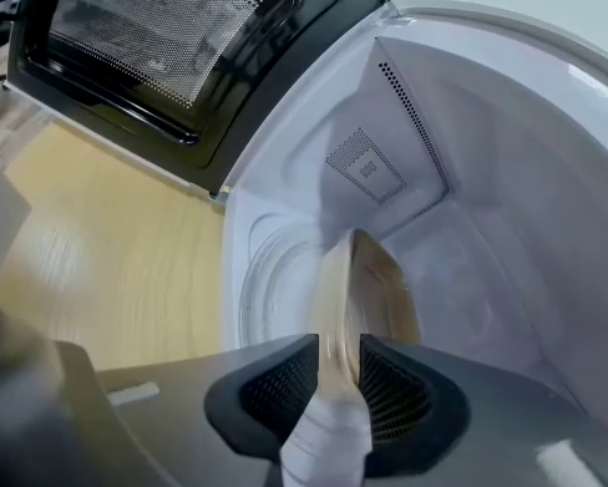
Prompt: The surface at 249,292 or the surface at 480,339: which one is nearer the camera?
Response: surface at 249,292

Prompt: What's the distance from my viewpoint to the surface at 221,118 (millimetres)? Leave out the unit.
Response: 145

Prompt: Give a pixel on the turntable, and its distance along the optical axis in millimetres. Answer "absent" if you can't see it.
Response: 258,295, 141 mm

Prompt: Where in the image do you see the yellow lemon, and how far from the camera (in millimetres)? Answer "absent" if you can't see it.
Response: absent

